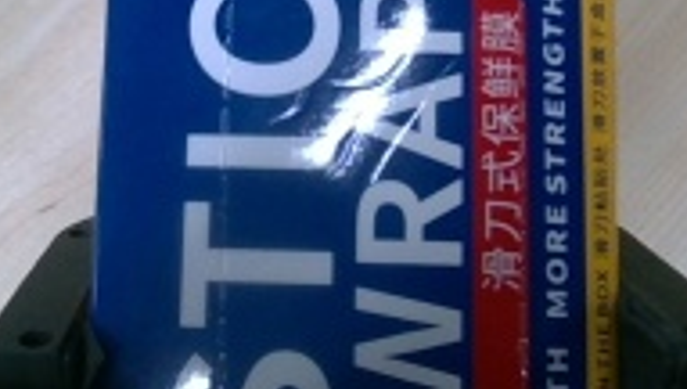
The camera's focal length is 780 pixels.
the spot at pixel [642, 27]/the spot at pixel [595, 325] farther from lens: the spot at pixel [642, 27]
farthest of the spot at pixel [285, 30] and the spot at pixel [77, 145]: the spot at pixel [77, 145]
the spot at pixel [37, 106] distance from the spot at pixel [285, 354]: 5 in
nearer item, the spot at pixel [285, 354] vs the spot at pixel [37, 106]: the spot at pixel [285, 354]
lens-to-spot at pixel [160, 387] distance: 3 in
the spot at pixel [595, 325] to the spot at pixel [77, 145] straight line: 5 in
